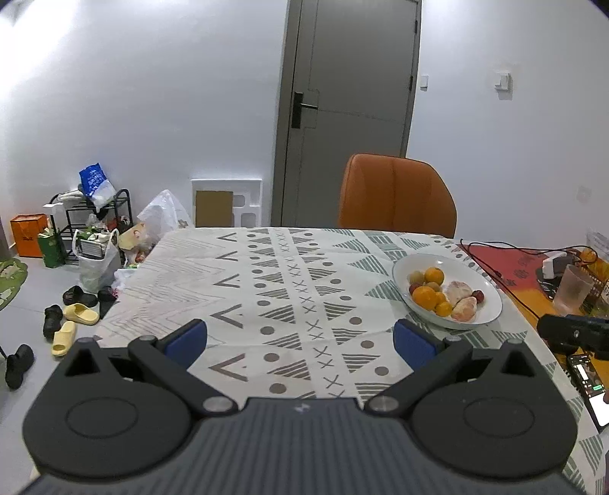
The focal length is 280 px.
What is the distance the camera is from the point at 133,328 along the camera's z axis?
0.316 m

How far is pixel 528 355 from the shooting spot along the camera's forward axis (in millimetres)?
67

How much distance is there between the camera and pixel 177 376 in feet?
0.224

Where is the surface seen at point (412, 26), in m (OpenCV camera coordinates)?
(0.751, -1.547, 1.341)

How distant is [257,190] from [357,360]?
1567 millimetres

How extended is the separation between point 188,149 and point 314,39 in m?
1.034

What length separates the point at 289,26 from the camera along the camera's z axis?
4.248 feet

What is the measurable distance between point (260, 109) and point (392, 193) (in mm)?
1063

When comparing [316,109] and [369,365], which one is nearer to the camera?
[369,365]

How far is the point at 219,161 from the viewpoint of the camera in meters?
1.649

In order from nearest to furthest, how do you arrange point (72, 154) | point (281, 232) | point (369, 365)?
point (369, 365) < point (281, 232) < point (72, 154)

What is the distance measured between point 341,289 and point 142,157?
1.682 m

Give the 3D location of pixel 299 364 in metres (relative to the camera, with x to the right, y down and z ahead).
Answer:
(-0.002, 0.127, 0.310)

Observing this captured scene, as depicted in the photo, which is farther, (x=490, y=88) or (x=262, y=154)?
(x=262, y=154)

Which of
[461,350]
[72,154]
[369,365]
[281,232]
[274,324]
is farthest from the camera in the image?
[72,154]

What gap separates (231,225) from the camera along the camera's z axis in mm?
1787

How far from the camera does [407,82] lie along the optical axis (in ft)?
5.063

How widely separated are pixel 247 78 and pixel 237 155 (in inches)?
19.26

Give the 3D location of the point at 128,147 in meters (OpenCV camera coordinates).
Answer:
(-1.119, -0.686, 1.488)

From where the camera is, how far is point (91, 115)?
4.316 feet

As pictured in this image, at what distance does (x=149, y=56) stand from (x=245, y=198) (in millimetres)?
1163

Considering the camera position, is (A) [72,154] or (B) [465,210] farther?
(A) [72,154]

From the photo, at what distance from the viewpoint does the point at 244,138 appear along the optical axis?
160.9cm
